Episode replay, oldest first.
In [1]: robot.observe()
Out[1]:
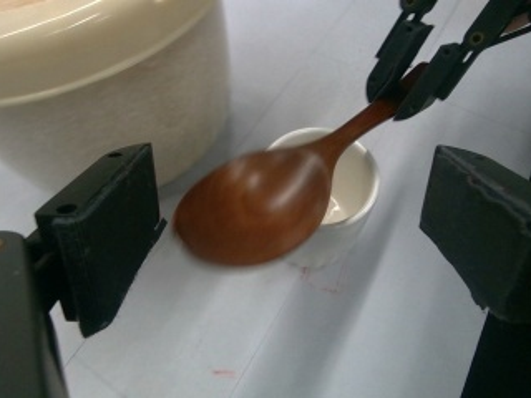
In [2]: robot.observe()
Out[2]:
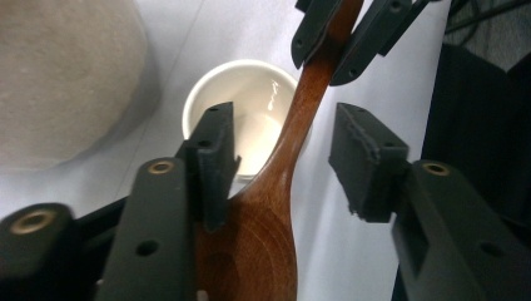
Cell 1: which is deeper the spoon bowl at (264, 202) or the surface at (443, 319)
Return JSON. {"value": "surface at (443, 319)"}
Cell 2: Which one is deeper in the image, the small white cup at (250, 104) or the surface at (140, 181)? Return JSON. {"value": "small white cup at (250, 104)"}
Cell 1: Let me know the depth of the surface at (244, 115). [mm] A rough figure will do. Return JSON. {"value_mm": 298}
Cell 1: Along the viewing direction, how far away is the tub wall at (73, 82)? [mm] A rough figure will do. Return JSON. {"value_mm": 143}
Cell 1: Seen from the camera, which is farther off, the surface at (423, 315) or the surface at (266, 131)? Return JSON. {"value": "surface at (266, 131)"}
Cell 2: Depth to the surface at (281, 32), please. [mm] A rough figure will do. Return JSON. {"value_mm": 222}
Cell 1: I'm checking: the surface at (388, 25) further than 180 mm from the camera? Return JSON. {"value": true}
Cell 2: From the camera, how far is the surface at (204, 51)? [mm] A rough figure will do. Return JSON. {"value_mm": 217}
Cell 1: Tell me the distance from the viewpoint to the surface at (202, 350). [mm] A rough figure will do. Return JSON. {"value_mm": 214}
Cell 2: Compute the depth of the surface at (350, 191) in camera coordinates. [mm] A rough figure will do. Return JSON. {"value_mm": 97}
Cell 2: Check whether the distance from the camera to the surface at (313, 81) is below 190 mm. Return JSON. {"value": true}
